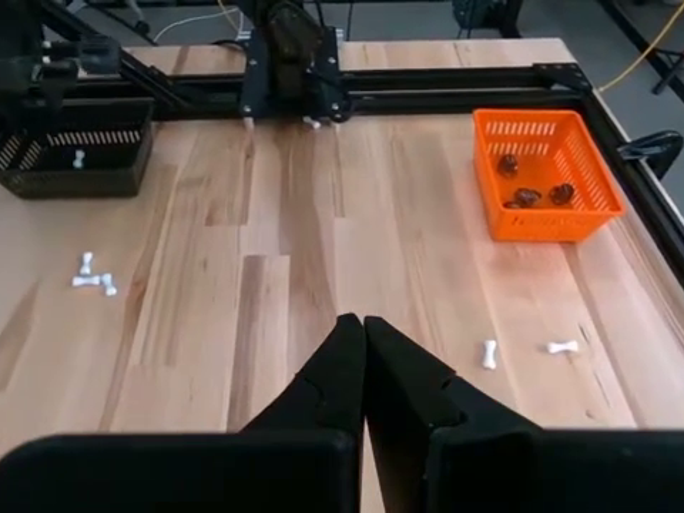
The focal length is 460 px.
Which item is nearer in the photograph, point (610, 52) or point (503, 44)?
point (503, 44)

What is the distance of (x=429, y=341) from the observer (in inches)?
15.59

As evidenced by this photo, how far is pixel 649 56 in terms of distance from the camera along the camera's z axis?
7.593ft

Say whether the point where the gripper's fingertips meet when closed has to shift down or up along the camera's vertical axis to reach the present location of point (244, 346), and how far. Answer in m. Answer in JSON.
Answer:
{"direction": "down", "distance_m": 0.058}

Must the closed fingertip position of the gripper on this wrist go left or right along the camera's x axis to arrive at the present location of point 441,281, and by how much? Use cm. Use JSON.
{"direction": "right", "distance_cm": 8.6}

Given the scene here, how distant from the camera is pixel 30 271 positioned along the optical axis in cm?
42.8

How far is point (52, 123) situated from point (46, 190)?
0.370 ft

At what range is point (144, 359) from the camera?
37.7 cm

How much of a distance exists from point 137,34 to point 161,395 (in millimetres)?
2519

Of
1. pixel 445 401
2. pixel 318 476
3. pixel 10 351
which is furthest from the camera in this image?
pixel 10 351

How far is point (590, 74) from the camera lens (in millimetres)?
2200

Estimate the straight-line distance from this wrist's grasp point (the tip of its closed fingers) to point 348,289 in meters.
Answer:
0.317

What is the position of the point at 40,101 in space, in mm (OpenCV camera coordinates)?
(-359, -184, 529)

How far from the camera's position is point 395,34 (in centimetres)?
240.6

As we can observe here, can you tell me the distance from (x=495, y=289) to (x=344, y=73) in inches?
14.15

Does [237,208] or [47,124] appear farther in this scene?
[47,124]

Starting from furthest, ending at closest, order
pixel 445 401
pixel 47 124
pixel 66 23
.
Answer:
pixel 47 124
pixel 66 23
pixel 445 401

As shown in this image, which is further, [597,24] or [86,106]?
[597,24]

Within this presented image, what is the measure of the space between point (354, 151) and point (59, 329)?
14.07 inches

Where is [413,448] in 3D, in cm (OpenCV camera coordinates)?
(1.0, 2.7, 6.6)

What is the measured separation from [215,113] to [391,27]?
7.165ft

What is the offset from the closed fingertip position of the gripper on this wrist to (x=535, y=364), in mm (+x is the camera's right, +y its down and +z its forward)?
(152, 70, 275)

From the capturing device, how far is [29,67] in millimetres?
373

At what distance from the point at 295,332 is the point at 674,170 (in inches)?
78.00

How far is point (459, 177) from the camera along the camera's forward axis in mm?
521

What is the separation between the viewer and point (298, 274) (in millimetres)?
435

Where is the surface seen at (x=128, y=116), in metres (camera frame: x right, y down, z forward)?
(-0.260, -0.171, 0.549)
